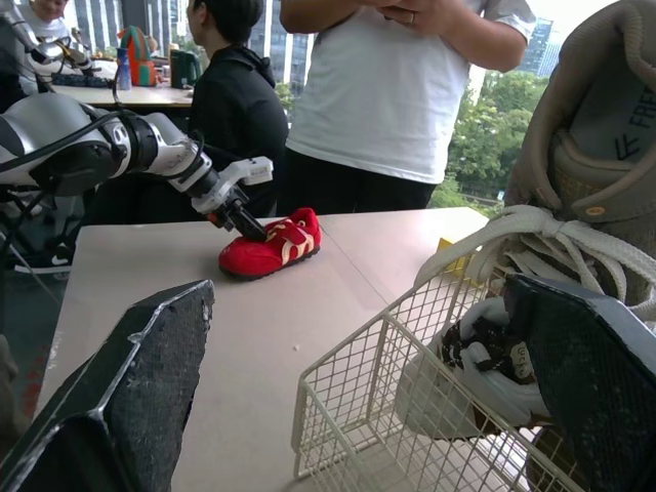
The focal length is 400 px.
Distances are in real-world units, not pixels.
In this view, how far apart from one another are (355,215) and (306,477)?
546 millimetres

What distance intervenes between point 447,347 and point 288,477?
0.171 m

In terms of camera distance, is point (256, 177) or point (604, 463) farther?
point (256, 177)

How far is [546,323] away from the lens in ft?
0.278

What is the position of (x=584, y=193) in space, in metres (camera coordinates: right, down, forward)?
(0.127, -0.027, 0.196)

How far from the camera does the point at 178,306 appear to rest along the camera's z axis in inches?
3.23

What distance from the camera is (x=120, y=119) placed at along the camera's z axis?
40.6 cm

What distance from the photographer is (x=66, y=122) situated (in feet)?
1.156

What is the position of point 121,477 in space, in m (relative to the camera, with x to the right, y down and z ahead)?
(-0.031, 0.034, 0.059)

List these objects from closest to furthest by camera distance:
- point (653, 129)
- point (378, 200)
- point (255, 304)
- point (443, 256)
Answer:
point (653, 129), point (443, 256), point (255, 304), point (378, 200)

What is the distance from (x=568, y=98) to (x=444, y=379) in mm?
162

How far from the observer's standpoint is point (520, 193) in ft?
0.746

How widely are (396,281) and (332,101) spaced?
0.456m

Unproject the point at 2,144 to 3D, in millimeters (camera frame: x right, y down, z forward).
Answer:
(-267, -85, 323)

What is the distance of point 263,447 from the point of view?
320 millimetres

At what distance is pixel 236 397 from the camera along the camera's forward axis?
1.183ft

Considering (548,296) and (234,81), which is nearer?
(548,296)

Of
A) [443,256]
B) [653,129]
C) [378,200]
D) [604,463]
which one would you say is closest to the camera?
[604,463]

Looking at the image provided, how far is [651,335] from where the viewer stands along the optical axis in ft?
0.219

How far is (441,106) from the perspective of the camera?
0.848 meters

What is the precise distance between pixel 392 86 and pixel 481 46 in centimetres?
18.7

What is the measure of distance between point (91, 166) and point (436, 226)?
0.606m
